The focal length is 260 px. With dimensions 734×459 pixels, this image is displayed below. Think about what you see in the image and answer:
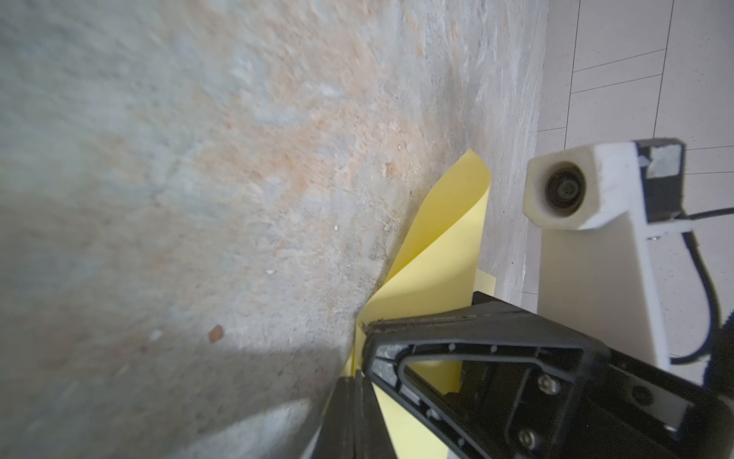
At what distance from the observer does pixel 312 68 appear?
0.232 ft

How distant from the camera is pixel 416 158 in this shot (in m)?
0.12

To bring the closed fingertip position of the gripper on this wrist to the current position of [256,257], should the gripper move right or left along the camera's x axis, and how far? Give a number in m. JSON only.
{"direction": "left", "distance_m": 0.025}

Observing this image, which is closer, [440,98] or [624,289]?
[624,289]

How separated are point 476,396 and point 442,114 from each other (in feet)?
0.42

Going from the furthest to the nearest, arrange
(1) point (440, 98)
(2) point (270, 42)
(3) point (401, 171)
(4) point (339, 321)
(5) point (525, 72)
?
(5) point (525, 72), (1) point (440, 98), (3) point (401, 171), (4) point (339, 321), (2) point (270, 42)

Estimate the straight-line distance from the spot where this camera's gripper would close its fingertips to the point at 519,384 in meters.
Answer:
0.06

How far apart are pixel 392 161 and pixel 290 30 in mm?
54

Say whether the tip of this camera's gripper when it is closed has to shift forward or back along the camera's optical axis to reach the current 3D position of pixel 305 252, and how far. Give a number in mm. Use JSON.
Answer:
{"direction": "back", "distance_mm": 22}

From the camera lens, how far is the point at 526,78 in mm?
361

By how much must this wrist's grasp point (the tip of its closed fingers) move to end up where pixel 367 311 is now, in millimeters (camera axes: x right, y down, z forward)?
(4, -25, 1)

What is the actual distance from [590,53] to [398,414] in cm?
69.4

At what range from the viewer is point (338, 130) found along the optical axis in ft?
0.26

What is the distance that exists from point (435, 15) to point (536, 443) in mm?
179

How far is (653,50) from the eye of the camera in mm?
438

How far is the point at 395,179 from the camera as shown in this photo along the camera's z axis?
0.349 feet

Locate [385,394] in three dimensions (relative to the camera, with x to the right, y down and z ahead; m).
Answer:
(0.011, 0.057, 0.100)

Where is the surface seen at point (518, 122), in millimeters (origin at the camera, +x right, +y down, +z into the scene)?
(214, -143, 338)

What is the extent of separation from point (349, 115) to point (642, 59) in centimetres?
66.9

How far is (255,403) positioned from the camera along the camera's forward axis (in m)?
0.06

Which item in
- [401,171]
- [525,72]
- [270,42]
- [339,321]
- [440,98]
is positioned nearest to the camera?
[270,42]

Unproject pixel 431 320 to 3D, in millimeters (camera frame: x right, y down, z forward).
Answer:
(29, 30, 101)

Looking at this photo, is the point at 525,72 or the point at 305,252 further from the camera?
the point at 525,72

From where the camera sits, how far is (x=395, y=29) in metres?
0.10

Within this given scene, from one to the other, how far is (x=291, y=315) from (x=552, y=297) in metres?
0.12

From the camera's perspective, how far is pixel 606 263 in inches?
3.95

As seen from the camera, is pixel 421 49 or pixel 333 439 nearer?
pixel 333 439
